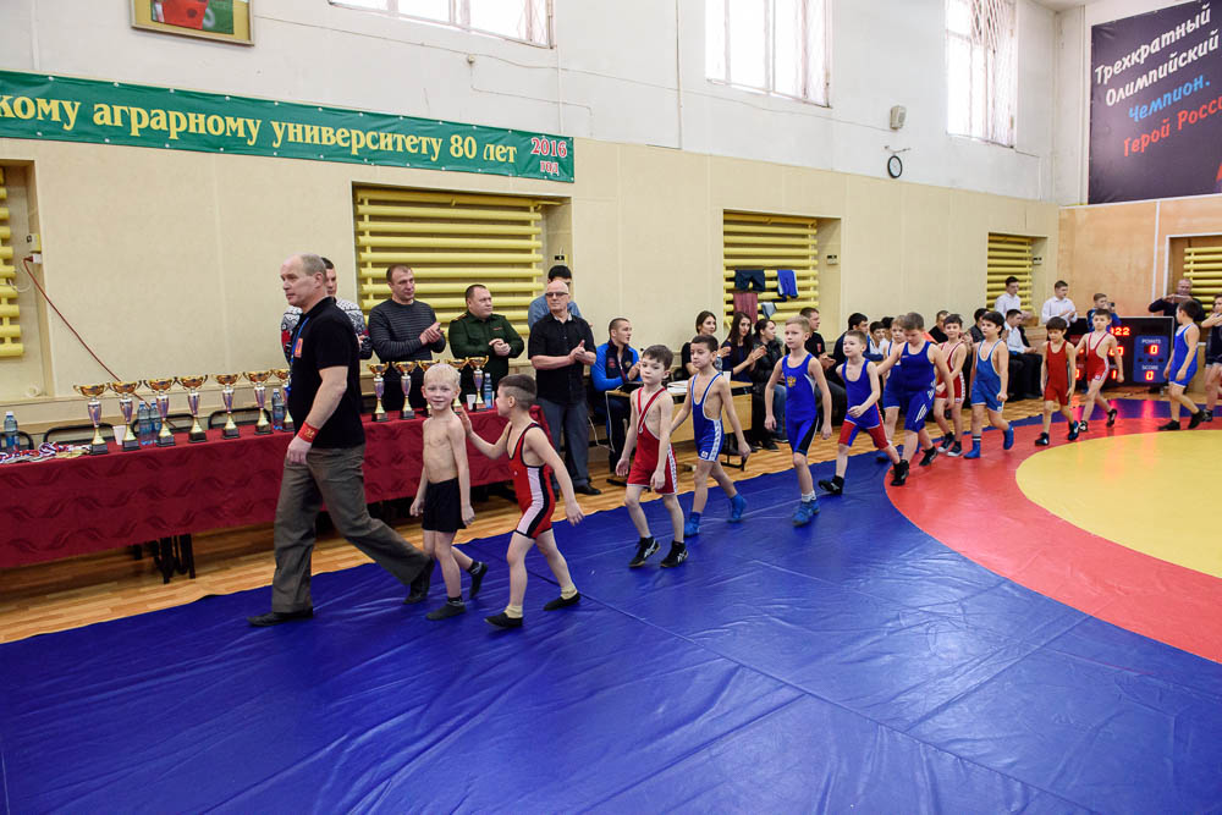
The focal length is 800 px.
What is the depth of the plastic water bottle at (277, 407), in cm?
548.8
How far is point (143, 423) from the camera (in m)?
4.973
